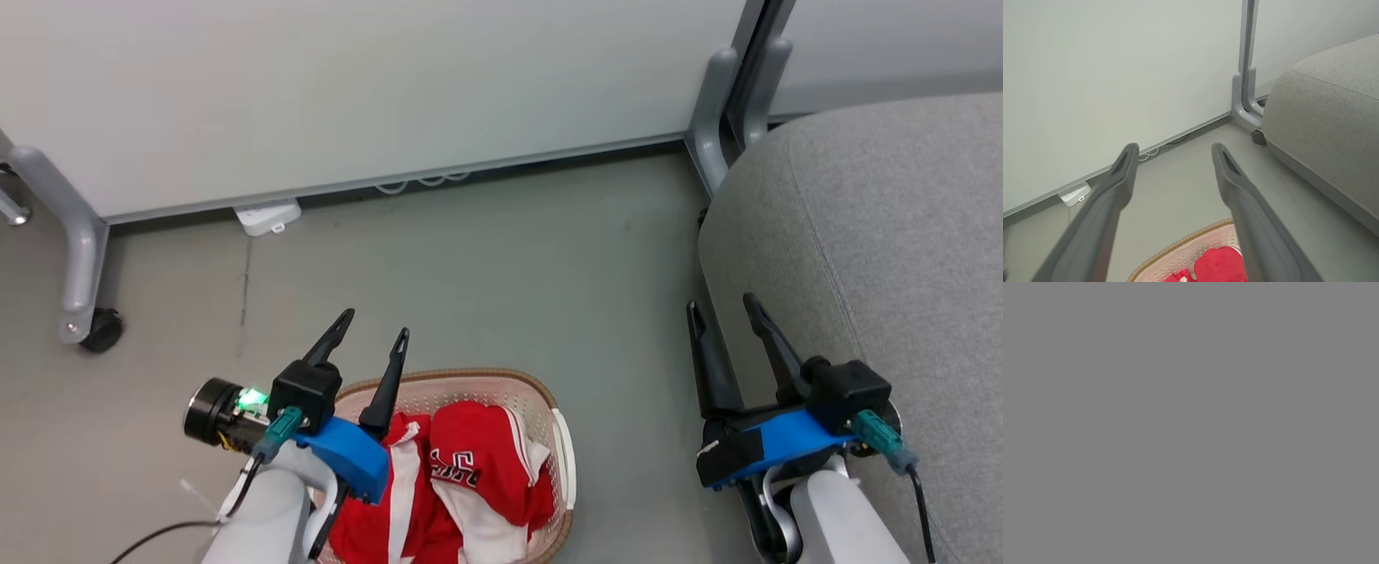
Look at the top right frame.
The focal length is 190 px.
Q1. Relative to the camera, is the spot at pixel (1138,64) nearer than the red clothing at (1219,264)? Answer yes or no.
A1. No.

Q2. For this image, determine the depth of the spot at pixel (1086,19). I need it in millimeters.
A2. 407 millimeters.

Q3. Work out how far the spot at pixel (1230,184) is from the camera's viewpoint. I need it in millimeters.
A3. 80 millimeters.

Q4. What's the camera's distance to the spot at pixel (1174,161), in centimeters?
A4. 75.4 centimeters.

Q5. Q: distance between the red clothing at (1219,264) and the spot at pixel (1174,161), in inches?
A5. 17.3 inches.

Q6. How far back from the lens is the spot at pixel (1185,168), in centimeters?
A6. 71.9 centimeters.

